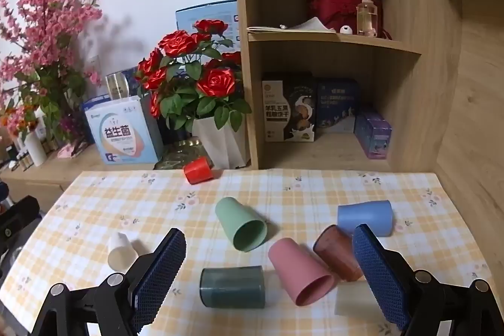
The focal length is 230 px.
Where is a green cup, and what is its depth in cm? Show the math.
Position in the image: (248, 238)
Endpoints: (224, 197), (257, 246)
Apparent span = √((257 - 224)² + (246 - 197)²) = 59 px
Physical span ≈ 11.5 cm
Depth = focal length · physical span / apparent span = 230 · 11.5 / 59 = 44.8 cm
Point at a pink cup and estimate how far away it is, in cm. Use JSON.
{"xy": [307, 281], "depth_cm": 28.6}
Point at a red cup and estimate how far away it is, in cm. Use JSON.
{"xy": [196, 171], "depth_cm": 56.7}
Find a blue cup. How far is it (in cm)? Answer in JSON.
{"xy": [376, 215], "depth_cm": 38.8}
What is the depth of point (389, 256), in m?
0.079
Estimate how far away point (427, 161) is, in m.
0.559
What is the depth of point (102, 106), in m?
0.635
